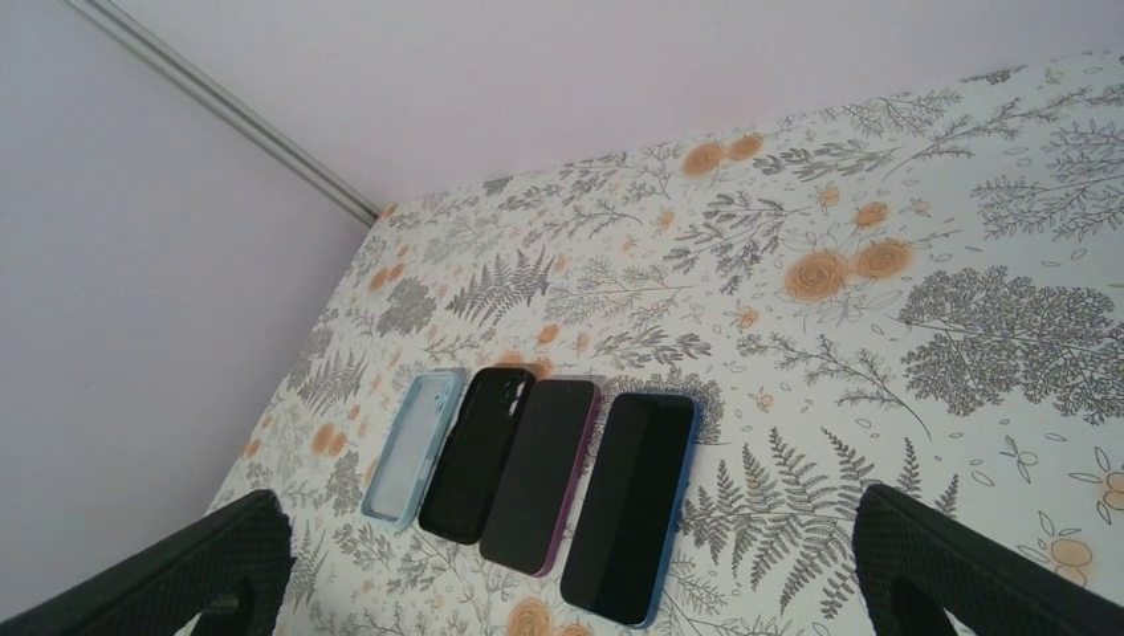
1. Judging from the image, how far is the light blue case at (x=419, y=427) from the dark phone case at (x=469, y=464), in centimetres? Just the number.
9.9
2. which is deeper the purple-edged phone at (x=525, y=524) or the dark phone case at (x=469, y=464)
dark phone case
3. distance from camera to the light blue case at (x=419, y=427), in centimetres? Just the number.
56.3
